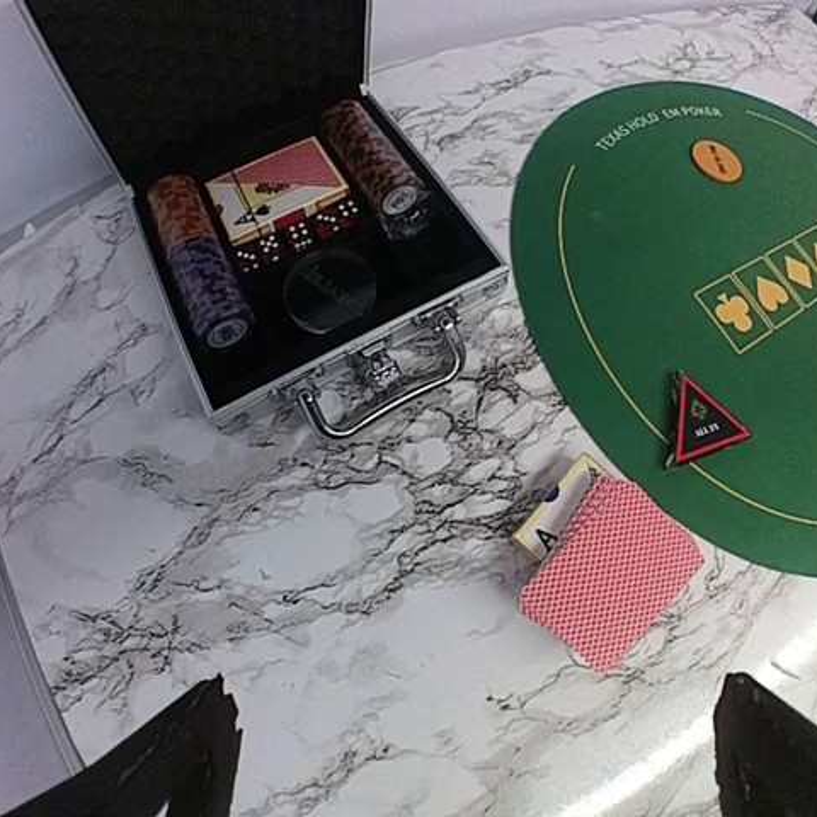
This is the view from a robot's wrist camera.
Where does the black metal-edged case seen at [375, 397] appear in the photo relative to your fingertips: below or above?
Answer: Above.
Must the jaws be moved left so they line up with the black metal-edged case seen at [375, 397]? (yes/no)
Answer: Yes.
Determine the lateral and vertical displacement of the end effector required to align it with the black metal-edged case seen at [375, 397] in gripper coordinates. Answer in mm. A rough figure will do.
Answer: 59 millimetres to the left; 46 millimetres down.
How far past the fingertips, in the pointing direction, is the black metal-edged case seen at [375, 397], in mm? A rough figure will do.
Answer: 262 millimetres.
